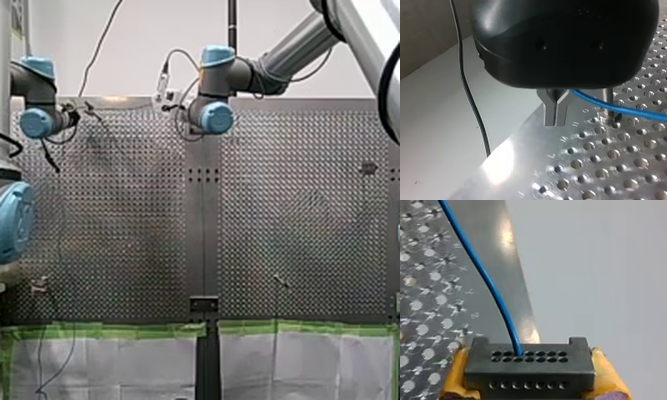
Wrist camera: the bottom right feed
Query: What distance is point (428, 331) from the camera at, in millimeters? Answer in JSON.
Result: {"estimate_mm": 284}
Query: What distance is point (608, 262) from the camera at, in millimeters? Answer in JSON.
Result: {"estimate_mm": 355}
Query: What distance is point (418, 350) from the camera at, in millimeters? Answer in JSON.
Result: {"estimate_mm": 280}
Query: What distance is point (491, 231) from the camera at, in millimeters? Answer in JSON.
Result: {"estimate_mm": 308}
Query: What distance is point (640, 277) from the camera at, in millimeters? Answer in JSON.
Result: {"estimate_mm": 364}
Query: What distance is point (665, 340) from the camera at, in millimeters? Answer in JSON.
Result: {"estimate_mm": 366}
